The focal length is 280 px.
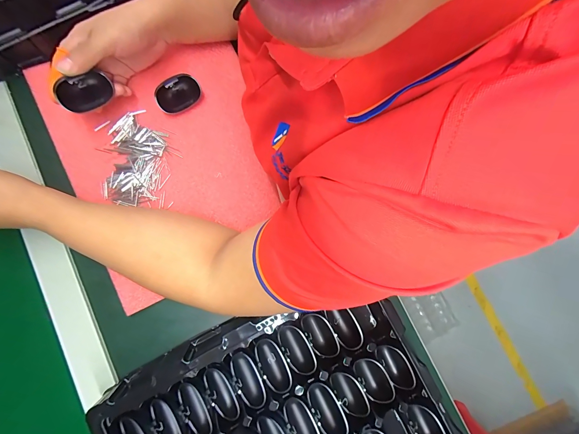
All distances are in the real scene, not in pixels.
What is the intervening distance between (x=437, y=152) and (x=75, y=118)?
0.423m

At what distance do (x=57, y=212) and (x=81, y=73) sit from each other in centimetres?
15.6

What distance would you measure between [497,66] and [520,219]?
63mm

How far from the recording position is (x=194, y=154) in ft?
1.191

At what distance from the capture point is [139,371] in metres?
0.319

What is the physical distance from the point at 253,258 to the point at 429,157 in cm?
16.1

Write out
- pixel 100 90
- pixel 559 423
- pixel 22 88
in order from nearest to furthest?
pixel 100 90, pixel 22 88, pixel 559 423

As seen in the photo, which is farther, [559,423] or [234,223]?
[559,423]

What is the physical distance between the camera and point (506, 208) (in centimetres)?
11.0

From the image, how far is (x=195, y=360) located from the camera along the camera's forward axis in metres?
0.290

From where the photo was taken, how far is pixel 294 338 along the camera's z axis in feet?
1.077

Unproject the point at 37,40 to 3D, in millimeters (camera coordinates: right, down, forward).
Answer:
(-320, -224, 352)

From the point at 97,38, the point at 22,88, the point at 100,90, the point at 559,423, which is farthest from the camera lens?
the point at 559,423

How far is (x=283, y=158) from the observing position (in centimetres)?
22.9

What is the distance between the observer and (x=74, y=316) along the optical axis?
33.1cm

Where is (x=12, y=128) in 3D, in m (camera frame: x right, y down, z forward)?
(-0.370, -0.119, 0.370)

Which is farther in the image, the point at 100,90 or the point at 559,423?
the point at 559,423

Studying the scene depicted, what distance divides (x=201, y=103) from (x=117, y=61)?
0.106m

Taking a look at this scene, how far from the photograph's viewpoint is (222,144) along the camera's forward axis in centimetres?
36.8

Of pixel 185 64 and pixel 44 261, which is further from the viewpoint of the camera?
pixel 185 64

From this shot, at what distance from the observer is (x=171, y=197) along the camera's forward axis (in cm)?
35.3

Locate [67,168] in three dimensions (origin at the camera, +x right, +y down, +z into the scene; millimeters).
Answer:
(-279, -61, 348)

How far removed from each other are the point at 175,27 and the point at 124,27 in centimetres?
6.4
